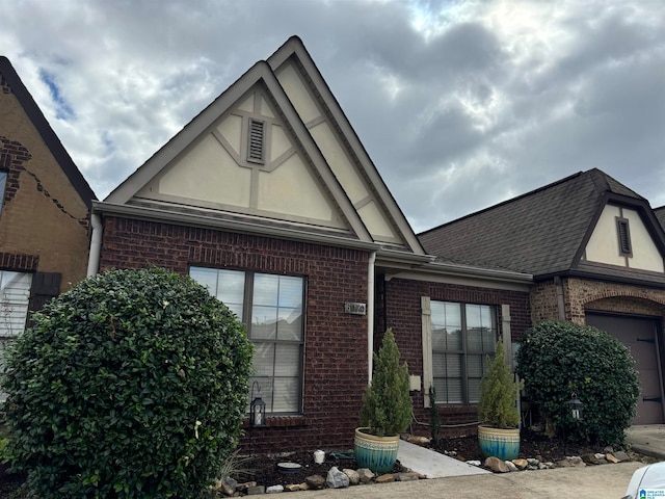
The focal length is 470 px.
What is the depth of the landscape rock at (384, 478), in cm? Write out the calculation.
Opposite edges: (374, 479), (394, 477)
Actual size ~ 24.4 cm
Apparent size = sqrt((394 - 374)**2 + (479 - 477)**2) = 20 px
Depth = focal length * actual size / apparent size = 470 * 24.4 / 20 = 573.4 cm
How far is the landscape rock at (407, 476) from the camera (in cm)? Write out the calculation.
Opposite edges: (394, 477), (420, 475)
Actual size ~ 32.4 cm
Apparent size = sqrt((420 - 394)**2 + (477 - 475)**2) = 26 px
Depth = focal length * actual size / apparent size = 470 * 32.4 / 26 = 585.7 cm
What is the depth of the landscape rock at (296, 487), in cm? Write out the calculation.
Opposite edges: (284, 488), (308, 486)
Actual size ~ 28.2 cm
Apparent size = sqrt((308 - 284)**2 + (488 - 486)**2) = 24 px
Depth = focal length * actual size / apparent size = 470 * 28.2 / 24 = 552.2 cm
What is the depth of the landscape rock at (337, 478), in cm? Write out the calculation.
Opposite edges: (325, 479), (349, 479)
Actual size ~ 28.0 cm
Apparent size = 349 - 325 = 24 px
Depth = focal length * actual size / apparent size = 470 * 28.0 / 24 = 548.3 cm
